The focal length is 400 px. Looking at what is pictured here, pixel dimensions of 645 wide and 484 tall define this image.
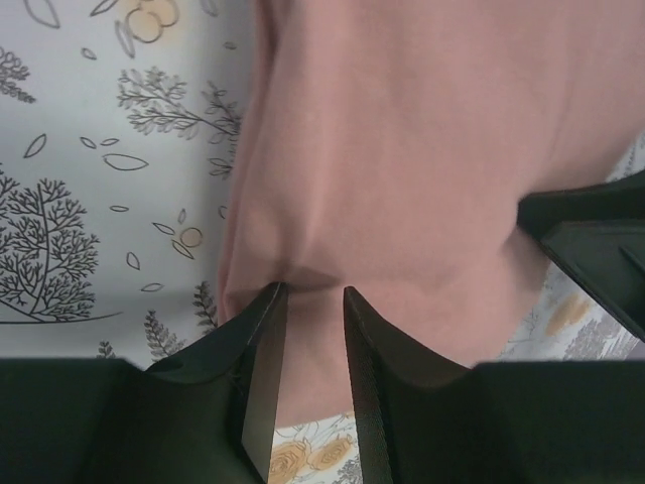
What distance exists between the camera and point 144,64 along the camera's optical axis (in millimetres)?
102

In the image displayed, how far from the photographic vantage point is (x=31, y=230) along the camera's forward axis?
0.11 m

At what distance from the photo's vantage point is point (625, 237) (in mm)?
184

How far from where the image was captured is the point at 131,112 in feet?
0.35

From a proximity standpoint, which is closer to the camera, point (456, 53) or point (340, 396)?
point (456, 53)

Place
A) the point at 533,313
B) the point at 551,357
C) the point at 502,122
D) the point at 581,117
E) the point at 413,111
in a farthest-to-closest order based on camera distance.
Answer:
the point at 551,357 → the point at 533,313 → the point at 581,117 → the point at 502,122 → the point at 413,111

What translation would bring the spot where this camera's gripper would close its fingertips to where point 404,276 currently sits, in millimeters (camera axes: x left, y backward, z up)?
(-41, -23, 4)

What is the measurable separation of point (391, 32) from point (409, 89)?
0.064 feet

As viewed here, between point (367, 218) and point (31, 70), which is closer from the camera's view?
point (31, 70)

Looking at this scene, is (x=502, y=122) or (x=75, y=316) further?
(x=502, y=122)

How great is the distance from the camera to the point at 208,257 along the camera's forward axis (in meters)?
0.14

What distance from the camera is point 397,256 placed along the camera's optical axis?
160 mm

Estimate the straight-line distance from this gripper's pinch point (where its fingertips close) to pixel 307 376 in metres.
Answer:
0.04

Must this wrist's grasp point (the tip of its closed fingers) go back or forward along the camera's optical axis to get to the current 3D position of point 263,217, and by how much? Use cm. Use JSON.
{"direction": "back", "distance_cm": 2.4}

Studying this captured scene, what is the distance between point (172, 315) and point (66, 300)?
0.112ft

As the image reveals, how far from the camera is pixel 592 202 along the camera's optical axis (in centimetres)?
21.3

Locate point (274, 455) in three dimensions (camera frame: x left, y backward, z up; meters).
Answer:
(0.022, -0.215, -0.115)

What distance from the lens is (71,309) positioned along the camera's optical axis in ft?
0.40

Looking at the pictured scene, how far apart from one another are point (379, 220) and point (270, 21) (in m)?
0.07

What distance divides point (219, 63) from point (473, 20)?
87 mm

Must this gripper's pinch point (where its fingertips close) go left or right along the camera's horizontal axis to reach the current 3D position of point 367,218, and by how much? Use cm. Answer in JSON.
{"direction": "right", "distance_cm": 2.1}

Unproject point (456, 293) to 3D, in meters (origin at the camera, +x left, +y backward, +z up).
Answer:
(-0.071, -0.198, -0.024)

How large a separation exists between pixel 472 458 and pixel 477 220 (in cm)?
15.5

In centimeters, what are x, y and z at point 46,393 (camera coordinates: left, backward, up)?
(2.2, -3.2, -1.2)

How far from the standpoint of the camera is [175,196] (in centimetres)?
12.2

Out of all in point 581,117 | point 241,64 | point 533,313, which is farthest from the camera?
point 533,313

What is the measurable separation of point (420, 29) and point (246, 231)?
8.4 cm
